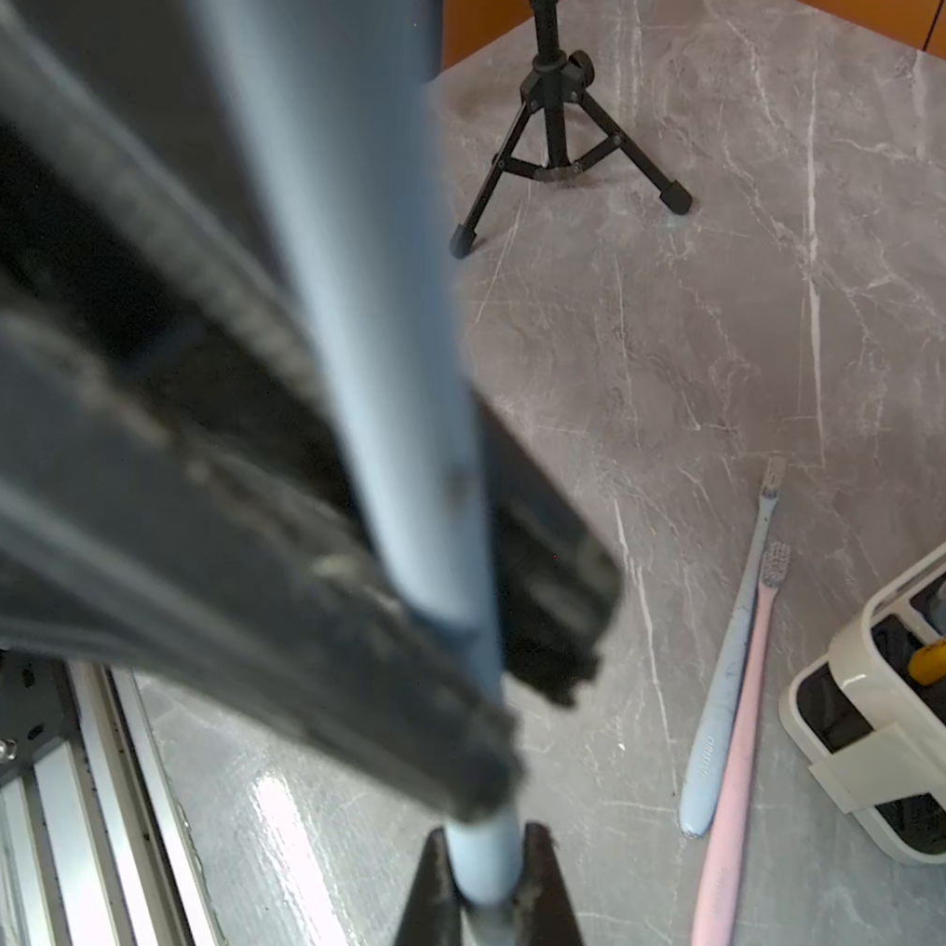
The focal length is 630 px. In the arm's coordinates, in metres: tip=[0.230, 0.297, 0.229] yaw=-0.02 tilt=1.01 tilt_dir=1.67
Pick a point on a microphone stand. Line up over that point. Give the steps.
Microphone stand: pixel (558, 70)
Spot straight below the gripper: (578, 889)
Gap right in the picture: about 0.020 m (measured parallel to the ground, though from here the point appears left of the landing spot)
Gap up in the picture: about 0.428 m
Picture right, in the arm's axes = (cos(yaw), sin(yaw)) = (cos(-0.02), sin(-0.02)) = (1.000, -0.020)
Picture up, in the arm's axes = (-sin(yaw), cos(yaw)) = (0.020, 1.000)
Move = gap right * picture right + gap up * picture up = 0.020 * (1.000, -0.020) + 0.428 * (0.020, 1.000) = (0.029, 0.428) m
Goal = tip + move = (0.230, 0.297) + (0.029, 0.428) = (0.259, 0.725) m
Length of the move = sqrt(0.029^2 + 0.428^2) = 0.429 m
Lined up already (within 0.02 m)? 0.429 >= 0.02, so no
